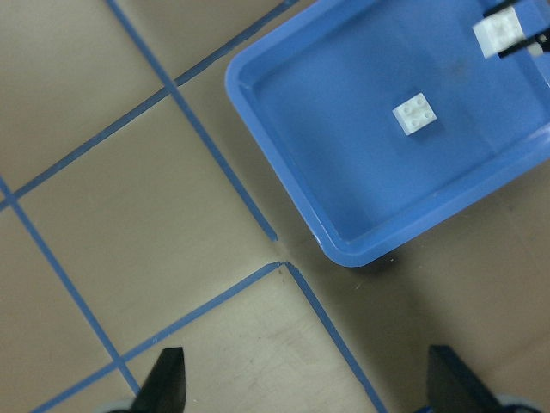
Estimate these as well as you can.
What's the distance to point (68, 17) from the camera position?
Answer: 19 in
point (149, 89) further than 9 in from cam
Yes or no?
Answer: yes
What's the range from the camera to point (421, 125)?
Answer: 18 in
